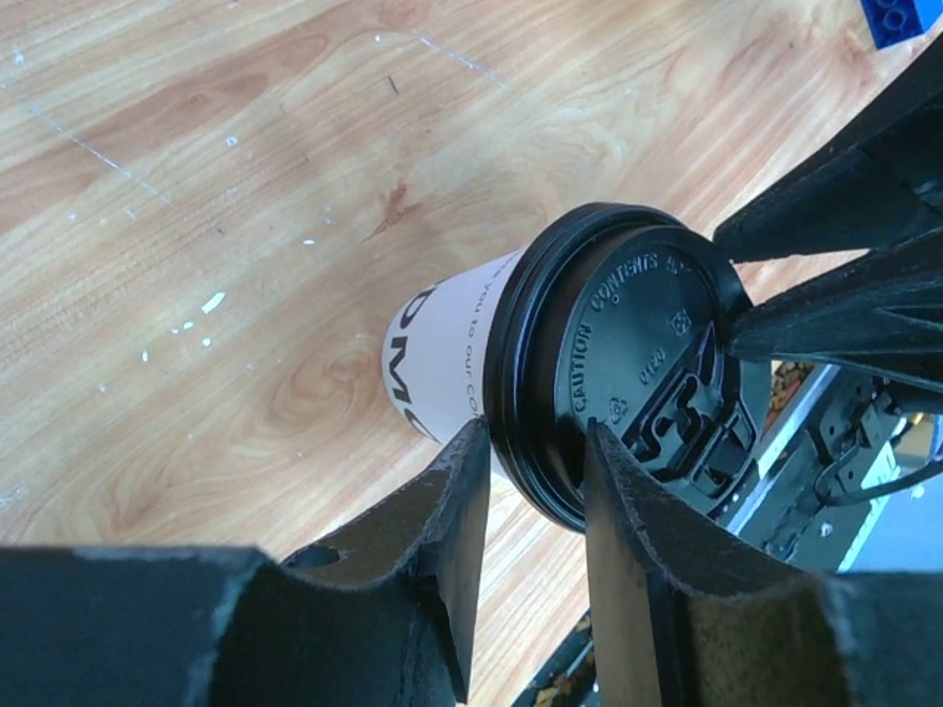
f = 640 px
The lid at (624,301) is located four centimetres from the end effector's fingertips.
